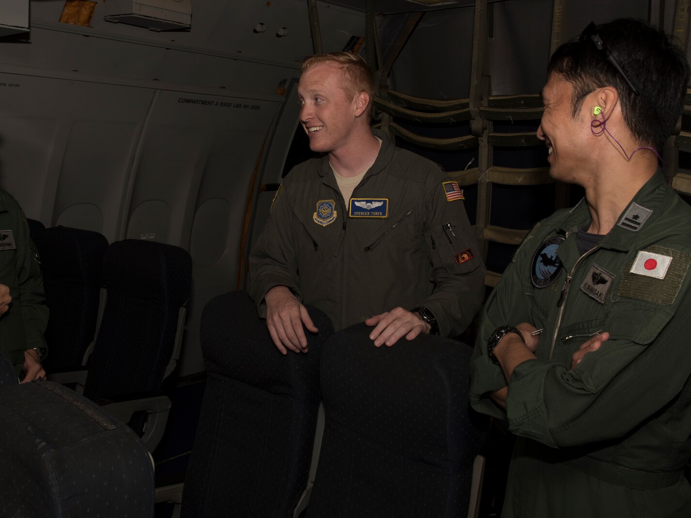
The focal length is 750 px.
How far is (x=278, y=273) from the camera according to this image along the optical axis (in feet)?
9.05

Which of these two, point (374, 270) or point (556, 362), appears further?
point (374, 270)

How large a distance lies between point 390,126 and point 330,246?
2.05 m

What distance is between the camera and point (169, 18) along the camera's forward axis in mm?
4324

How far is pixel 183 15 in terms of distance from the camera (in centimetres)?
437

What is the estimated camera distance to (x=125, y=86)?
4.72 metres

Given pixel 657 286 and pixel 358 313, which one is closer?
pixel 657 286

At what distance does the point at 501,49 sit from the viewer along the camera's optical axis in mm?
4753

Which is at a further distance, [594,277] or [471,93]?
[471,93]

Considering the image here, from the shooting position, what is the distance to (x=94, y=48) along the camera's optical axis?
440cm

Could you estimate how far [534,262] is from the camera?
6.32ft

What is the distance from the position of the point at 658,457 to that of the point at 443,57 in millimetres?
3824

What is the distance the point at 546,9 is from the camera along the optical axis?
447cm

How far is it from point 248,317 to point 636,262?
137cm

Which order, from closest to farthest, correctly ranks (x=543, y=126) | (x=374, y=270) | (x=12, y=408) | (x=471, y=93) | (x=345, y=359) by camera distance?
1. (x=12, y=408)
2. (x=543, y=126)
3. (x=345, y=359)
4. (x=374, y=270)
5. (x=471, y=93)

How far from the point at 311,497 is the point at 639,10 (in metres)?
3.21

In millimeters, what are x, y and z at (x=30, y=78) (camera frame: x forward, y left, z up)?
(4272, 1836, 1057)

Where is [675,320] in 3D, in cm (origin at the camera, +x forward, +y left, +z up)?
(154, -66, -12)

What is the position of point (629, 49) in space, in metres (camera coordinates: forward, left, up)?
(1.64, -0.61, 0.45)

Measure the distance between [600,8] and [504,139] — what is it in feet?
3.40

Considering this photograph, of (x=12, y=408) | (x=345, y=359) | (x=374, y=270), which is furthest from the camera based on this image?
(x=374, y=270)

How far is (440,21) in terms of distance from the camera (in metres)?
5.02

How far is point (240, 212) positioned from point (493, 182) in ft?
8.32
